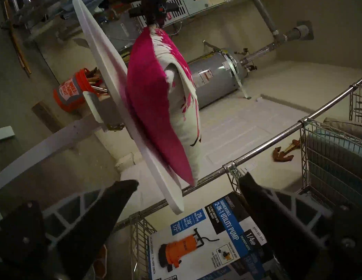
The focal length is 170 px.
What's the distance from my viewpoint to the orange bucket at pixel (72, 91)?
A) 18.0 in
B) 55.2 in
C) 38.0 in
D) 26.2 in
B) 55.2 in
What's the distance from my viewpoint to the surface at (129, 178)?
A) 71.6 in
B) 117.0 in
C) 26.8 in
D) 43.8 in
A) 71.6 in
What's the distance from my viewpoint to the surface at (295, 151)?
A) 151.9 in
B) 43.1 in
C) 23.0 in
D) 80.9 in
B) 43.1 in
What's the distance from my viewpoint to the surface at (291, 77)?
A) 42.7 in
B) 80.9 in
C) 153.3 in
B) 80.9 in
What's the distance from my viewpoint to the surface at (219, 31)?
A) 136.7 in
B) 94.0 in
B) 94.0 in
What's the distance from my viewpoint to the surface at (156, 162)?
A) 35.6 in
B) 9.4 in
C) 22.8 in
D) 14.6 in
D) 14.6 in
